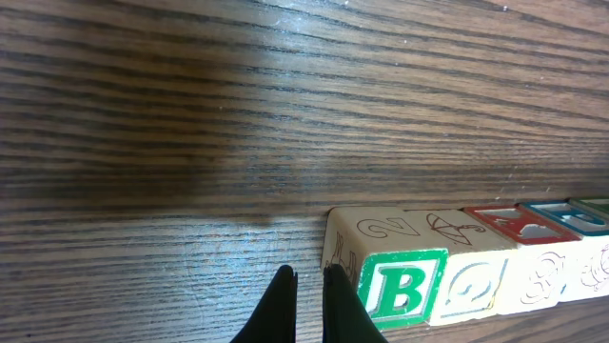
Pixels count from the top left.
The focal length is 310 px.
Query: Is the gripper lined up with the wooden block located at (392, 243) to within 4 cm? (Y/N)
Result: Y
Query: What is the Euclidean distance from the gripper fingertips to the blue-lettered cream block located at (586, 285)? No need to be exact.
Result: About 5 in.
